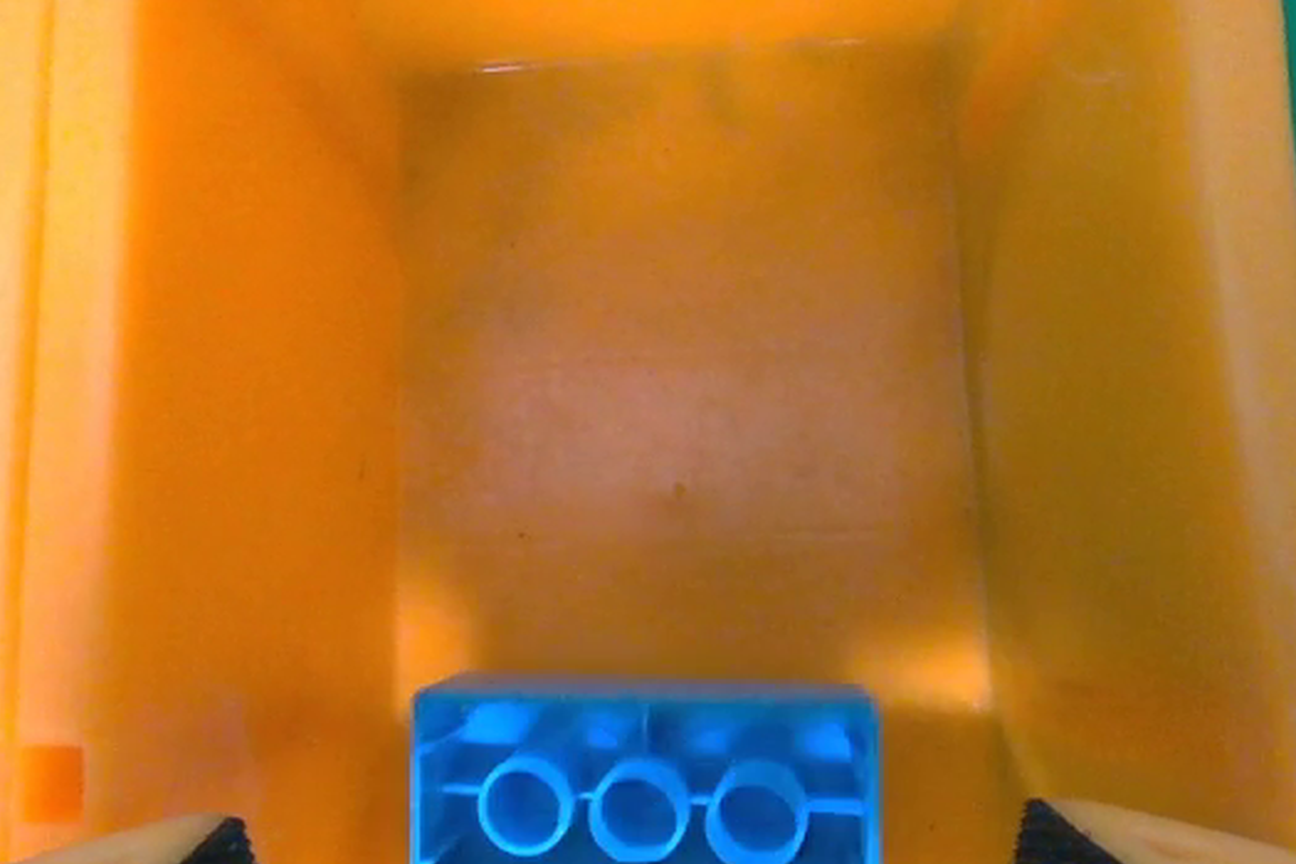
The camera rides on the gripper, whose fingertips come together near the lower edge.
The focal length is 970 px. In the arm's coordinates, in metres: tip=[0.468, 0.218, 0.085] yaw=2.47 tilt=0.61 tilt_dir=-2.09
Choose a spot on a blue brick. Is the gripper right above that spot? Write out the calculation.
Blue brick: at (643, 805)
Spot straight below the gripper: (660, 800)
Gap right in the image ≈ -0.003 m
Gap up in the image ≈ -0.001 m
Image right, in the arm's axes = (cos(yaw), sin(yaw)) = (cos(2.47), sin(2.47)) = (-0.783, 0.622)
Image up, in the arm's axes = (-sin(yaw), cos(yaw)) = (-0.622, -0.783)
Move = gap right × image right + gap up × image up = -0.003 × (-0.783, 0.622) + (-0.001) × (-0.622, -0.783) = (0.003, -0.001) m
Target = tip + move = (0.468, 0.218) + (0.003, -0.001) = (0.471, 0.217) m
Distance to move = √(0.003² + (-0.001)²) = 0.003 m
Lined up (within 0.02 m)? 0.003 < 0.02, so yes
